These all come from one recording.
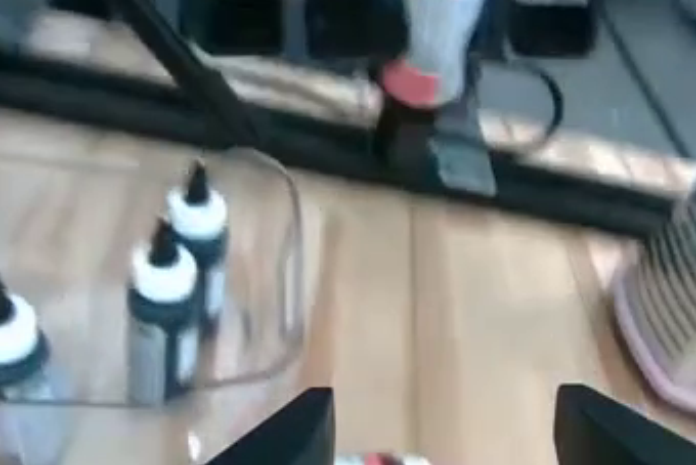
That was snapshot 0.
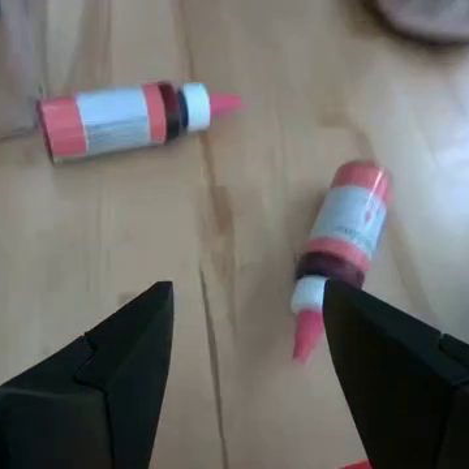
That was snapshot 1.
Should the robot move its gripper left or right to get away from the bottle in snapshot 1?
left
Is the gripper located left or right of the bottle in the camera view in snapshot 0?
right
